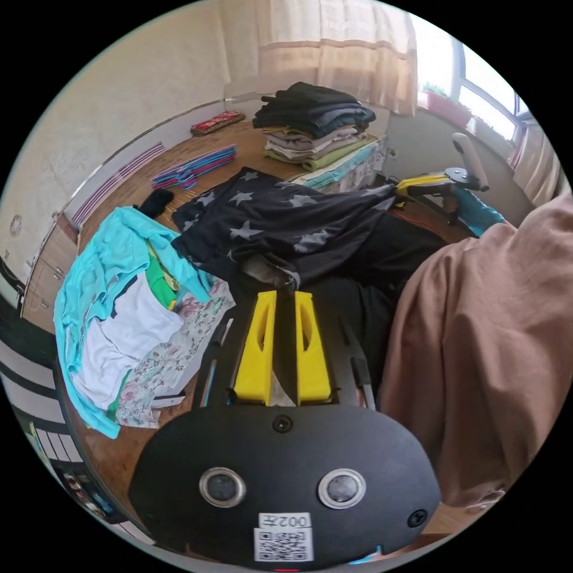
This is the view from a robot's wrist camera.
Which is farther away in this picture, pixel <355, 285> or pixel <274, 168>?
pixel <274, 168>
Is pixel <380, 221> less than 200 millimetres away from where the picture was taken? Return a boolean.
false
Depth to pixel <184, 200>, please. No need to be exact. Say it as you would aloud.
five hundred twenty millimetres
